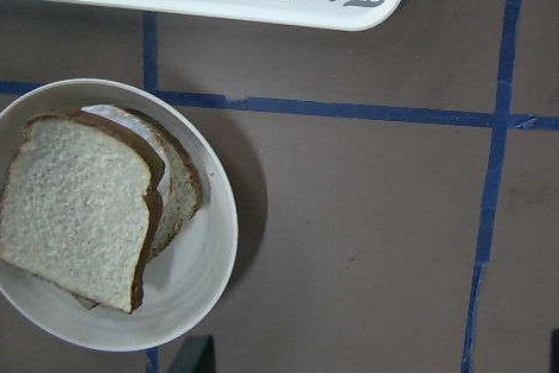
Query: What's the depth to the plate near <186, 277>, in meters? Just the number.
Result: 0.415
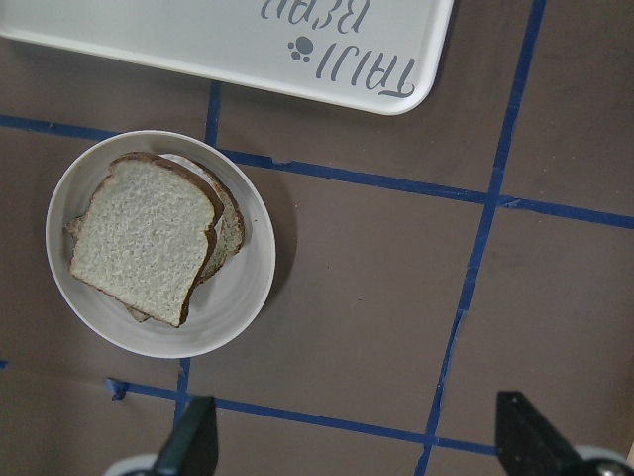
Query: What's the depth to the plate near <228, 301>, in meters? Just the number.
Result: 0.420
